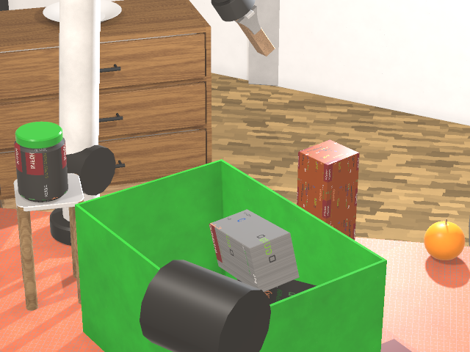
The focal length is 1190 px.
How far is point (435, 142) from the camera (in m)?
4.560
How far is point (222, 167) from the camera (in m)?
1.852
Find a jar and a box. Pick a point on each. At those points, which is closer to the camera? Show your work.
Jar: pixel (40, 161), depth ~ 176.4 cm
Box: pixel (254, 250), depth ~ 156.4 cm
Comparison: 156.4 < 176.4
Answer: box
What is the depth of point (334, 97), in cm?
495.1
